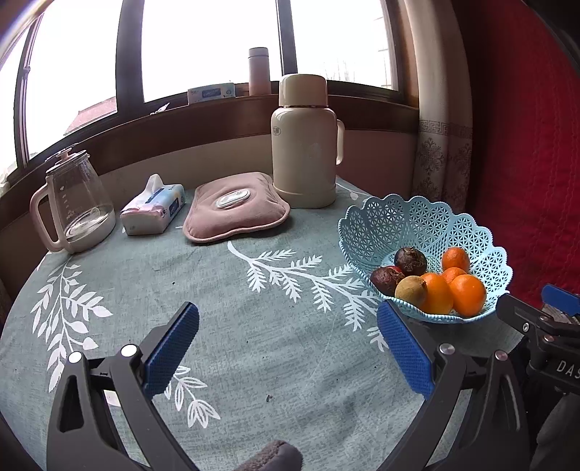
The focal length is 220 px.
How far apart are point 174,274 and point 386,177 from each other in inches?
31.98

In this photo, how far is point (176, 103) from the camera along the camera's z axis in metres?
0.479

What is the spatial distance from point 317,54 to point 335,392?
0.916 m

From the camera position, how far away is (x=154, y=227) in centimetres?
34.1

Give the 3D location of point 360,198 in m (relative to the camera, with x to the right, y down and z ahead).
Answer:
(0.143, -0.080, 0.420)

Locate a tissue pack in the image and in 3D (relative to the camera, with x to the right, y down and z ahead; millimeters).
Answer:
[152,210], at (-232, -49, 332)

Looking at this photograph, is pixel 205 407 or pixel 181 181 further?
pixel 181 181

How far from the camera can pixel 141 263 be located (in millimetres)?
273

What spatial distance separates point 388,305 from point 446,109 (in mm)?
884

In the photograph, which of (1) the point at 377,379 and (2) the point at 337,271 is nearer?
(1) the point at 377,379

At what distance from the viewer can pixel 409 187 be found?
0.869m

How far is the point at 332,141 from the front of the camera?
1.208 ft

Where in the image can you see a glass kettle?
(76, 207)

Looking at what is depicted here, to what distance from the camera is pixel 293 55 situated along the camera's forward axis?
0.558 m

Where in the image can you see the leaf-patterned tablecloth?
(218, 290)

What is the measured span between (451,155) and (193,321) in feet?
3.169

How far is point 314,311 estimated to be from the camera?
8.21 inches

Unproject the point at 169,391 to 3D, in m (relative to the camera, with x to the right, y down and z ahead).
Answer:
(-0.098, 0.127, 0.135)

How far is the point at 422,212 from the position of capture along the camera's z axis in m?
0.286

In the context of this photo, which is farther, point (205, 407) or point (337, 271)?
point (337, 271)
